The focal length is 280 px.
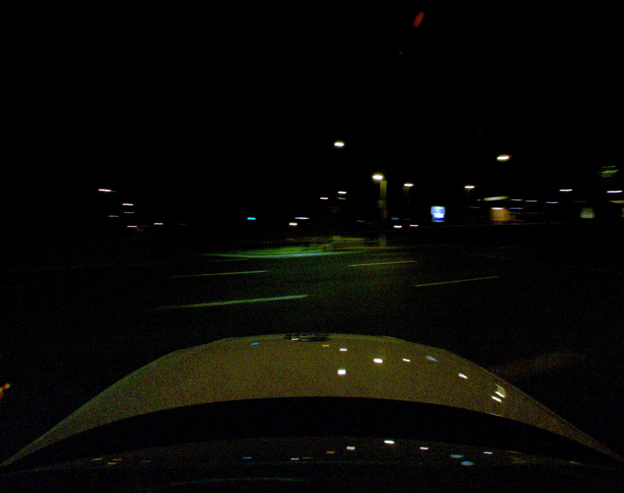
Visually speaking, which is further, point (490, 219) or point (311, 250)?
point (490, 219)

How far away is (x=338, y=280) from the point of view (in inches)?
297

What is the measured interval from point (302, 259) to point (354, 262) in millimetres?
2144

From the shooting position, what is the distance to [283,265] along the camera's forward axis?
32.8 ft

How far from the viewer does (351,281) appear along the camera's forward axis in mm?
7624

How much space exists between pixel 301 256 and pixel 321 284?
5092 millimetres

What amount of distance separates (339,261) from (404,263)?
7.94ft

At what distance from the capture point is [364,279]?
25.7ft

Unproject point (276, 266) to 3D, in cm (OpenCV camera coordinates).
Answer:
(-124, 68, 974)

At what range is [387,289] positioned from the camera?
6679 mm

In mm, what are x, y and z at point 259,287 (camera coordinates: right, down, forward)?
(-1241, 949, 6635)

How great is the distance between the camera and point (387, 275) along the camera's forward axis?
27.3 feet

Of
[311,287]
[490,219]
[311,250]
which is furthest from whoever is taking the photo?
[490,219]

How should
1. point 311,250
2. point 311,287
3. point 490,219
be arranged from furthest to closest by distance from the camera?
point 490,219 > point 311,250 > point 311,287

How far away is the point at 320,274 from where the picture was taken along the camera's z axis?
841 centimetres

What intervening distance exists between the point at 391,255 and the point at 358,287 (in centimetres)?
616

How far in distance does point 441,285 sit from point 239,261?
7210mm

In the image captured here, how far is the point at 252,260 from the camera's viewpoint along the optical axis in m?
11.3

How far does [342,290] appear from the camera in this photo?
21.7ft

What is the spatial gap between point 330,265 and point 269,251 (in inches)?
152

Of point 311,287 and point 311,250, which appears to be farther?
point 311,250

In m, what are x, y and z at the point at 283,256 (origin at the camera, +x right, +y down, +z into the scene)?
(-1.25, 0.41, 12.35)
